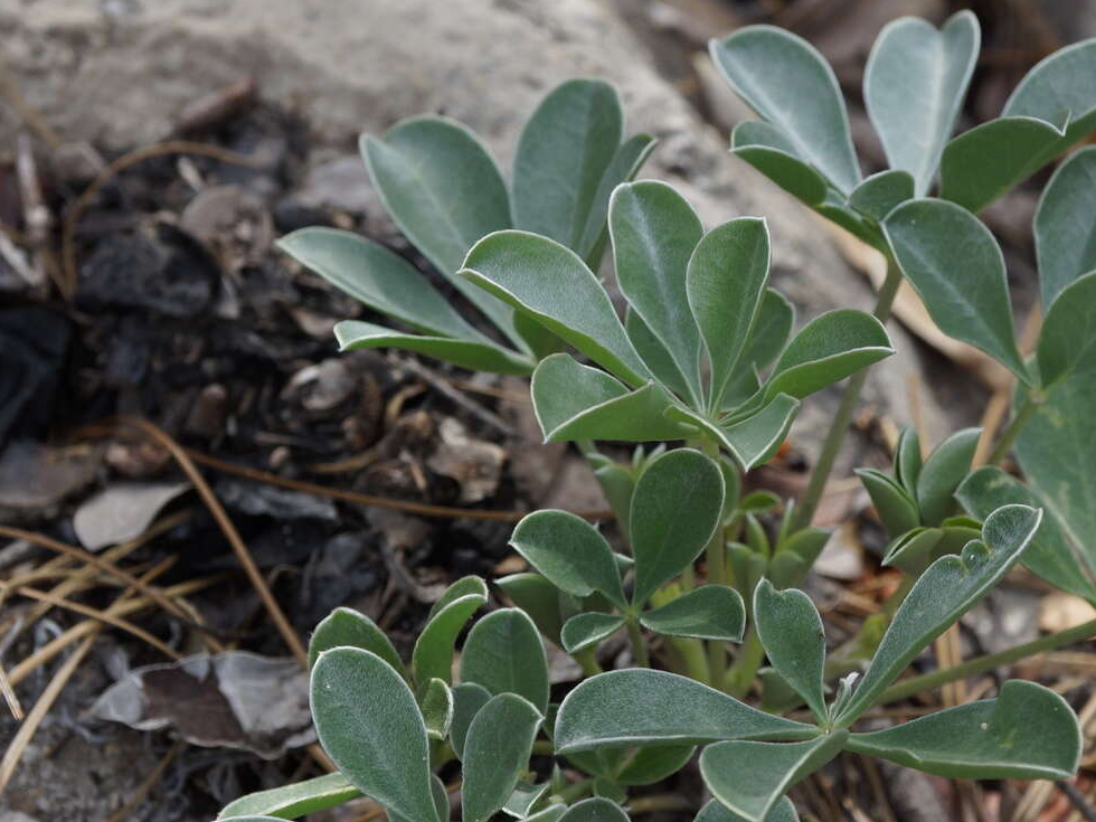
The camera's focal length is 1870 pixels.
distance camera to the green stem @ (838,422) - 10.0 in
depth at pixel (377,52) - 13.4 in
the curled dry leaf @ (215,701) depth value - 10.8 in
the silvery-green leaf @ (659,712) observed depth - 8.6 in
less depth (pixel (409,558) vs pixel (497,36)) - pixel (409,558)
